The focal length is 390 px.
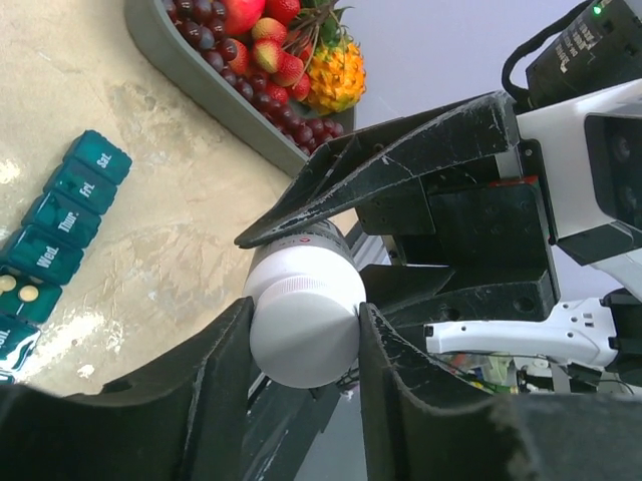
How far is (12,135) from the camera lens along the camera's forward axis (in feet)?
0.87

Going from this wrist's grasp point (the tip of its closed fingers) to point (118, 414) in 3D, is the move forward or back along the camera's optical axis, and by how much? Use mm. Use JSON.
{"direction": "back", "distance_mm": 107}

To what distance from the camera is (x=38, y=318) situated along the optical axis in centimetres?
24.6

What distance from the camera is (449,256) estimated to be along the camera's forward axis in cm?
19.8

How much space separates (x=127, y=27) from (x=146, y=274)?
225 millimetres

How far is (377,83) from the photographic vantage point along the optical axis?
2.194 feet

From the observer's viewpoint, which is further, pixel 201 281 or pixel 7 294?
pixel 201 281

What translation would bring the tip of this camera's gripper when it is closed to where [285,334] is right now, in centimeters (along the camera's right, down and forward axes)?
(-0.5, 0.5, -2.1)

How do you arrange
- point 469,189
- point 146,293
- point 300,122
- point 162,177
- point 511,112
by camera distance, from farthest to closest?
point 300,122 > point 162,177 > point 146,293 > point 469,189 > point 511,112

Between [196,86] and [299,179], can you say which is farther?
[196,86]

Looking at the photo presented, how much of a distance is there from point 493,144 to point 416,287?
0.08 meters

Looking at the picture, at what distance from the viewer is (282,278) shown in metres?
0.14

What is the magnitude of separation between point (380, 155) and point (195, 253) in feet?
0.90

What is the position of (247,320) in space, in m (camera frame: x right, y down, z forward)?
(-0.025, 0.024, 0.122)

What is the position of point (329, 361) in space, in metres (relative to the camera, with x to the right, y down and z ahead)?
(0.001, 0.039, 0.130)

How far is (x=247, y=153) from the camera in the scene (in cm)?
47.5

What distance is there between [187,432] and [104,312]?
11.61 inches

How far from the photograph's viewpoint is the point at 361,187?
0.17 metres

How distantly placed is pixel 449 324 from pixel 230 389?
424 mm

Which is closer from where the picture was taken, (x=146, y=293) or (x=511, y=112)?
(x=511, y=112)

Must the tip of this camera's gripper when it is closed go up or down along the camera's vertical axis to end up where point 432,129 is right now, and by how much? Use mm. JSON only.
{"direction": "up", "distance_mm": 69}

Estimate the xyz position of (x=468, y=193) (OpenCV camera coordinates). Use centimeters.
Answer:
(6.4, -2.2, 17.6)

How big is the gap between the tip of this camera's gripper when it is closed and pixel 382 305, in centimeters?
5.2

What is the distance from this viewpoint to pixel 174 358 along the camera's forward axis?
0.282 ft

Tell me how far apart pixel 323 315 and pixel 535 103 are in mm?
172

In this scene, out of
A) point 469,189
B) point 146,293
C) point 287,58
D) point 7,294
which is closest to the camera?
point 469,189

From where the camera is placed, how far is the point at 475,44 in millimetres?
587
